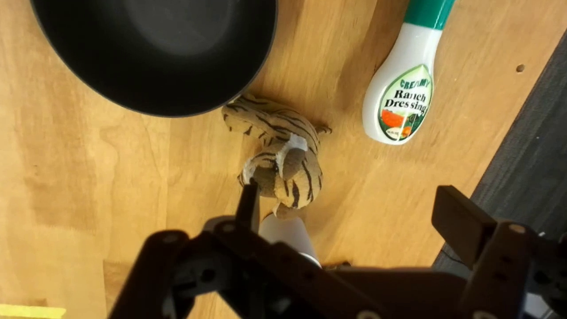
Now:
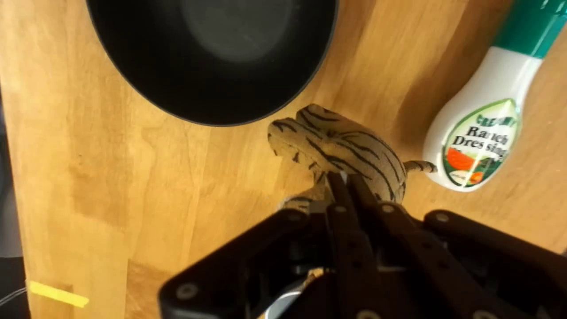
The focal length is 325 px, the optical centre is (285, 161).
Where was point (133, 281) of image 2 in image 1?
[112, 281]
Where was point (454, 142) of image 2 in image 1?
[386, 105]
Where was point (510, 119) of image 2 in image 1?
[425, 81]
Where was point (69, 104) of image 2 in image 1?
[16, 115]
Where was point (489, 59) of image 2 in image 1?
[403, 33]
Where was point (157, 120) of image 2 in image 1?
[115, 120]
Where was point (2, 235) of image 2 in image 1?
out of view
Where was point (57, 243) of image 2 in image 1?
[22, 260]
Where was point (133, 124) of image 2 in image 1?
[90, 127]
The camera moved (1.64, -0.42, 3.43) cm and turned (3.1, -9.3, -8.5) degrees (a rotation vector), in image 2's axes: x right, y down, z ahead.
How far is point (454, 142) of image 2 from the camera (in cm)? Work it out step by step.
Match in image 1: (386, 105)
Lens distortion: small
Corrected for the turn = (386, 105) rotated by (-3.1, 9.3, 8.5) degrees = (453, 140)
Disparity in y = 140 - 142 = -2 px, too small to triangulate
Depth by eye: about 25.4 cm
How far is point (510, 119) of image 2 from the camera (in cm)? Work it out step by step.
Match in image 1: (425, 81)
Lens distortion: small
Corrected for the turn = (425, 81) rotated by (-3.1, 9.3, 8.5) degrees = (501, 120)
Disparity in x = 501 - 510 = -9 px, too small to triangulate
Depth by eye: about 24.0 cm
